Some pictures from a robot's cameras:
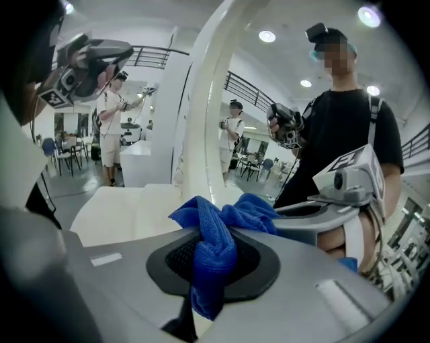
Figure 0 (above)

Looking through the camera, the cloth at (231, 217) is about 98 mm away.
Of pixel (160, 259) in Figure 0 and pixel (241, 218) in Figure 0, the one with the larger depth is pixel (241, 218) in Figure 0.
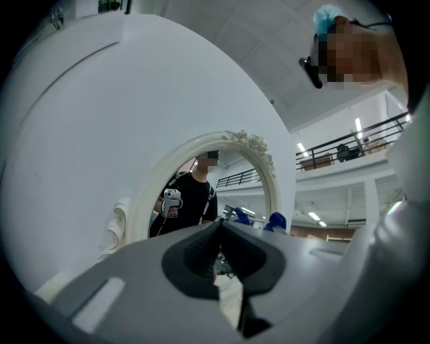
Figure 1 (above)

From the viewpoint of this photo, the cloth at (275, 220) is 280 mm away.
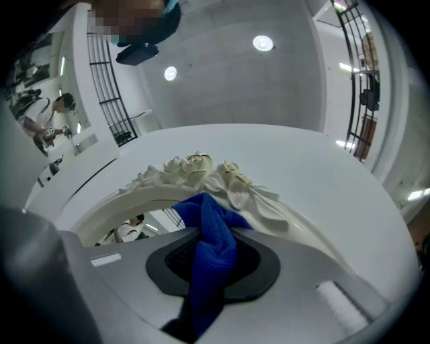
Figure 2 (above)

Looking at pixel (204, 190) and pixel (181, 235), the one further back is pixel (204, 190).
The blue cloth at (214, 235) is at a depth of 80 mm.
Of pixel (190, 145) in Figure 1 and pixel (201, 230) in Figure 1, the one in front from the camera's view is pixel (201, 230) in Figure 1.
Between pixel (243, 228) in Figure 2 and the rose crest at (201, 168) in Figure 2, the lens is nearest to pixel (243, 228) in Figure 2.
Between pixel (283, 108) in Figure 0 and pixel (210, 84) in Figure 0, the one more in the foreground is pixel (210, 84) in Figure 0.
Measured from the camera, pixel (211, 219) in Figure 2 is 92 mm away.
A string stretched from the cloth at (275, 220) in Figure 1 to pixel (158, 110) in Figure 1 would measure 521 mm.
